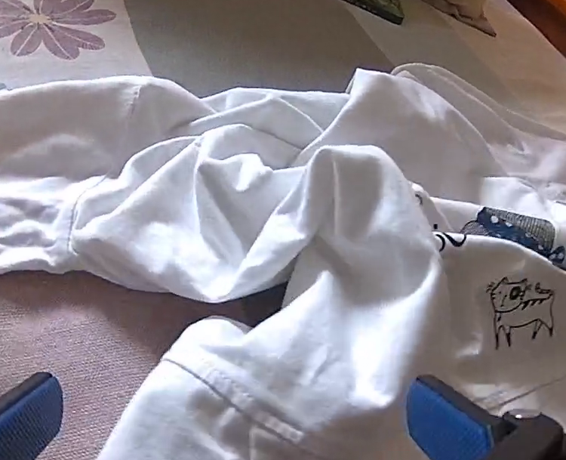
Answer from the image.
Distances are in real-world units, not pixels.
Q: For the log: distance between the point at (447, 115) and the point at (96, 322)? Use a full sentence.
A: The point at (447, 115) and the point at (96, 322) sit about 27.6 centimetres from each other.
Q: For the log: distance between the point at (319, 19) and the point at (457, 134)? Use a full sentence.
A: The point at (319, 19) and the point at (457, 134) sit about 20.0 centimetres from each other.
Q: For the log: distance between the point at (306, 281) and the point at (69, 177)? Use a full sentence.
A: The point at (306, 281) and the point at (69, 177) sit about 13.1 centimetres from each other.
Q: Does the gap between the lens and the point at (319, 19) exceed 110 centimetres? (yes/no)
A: No
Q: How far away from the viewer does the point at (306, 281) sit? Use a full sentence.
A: The distance from the camera to the point at (306, 281) is 22.3 centimetres.
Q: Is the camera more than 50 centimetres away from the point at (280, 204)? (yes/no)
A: No
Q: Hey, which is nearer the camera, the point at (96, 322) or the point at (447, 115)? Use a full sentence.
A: Comparing the point at (96, 322) and the point at (447, 115), the smaller distance from the camera belongs to the point at (96, 322).
